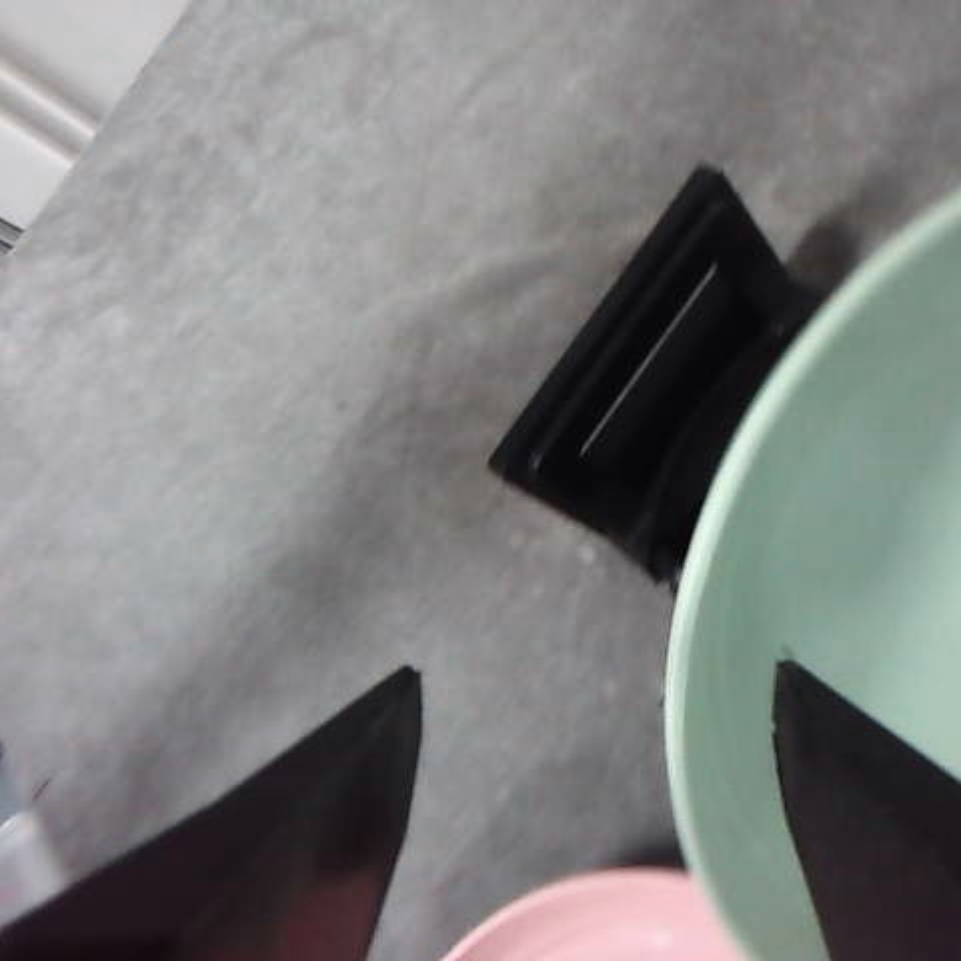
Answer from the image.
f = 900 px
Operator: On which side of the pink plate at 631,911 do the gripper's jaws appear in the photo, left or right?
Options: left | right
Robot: left
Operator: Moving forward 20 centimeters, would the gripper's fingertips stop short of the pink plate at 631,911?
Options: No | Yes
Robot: No
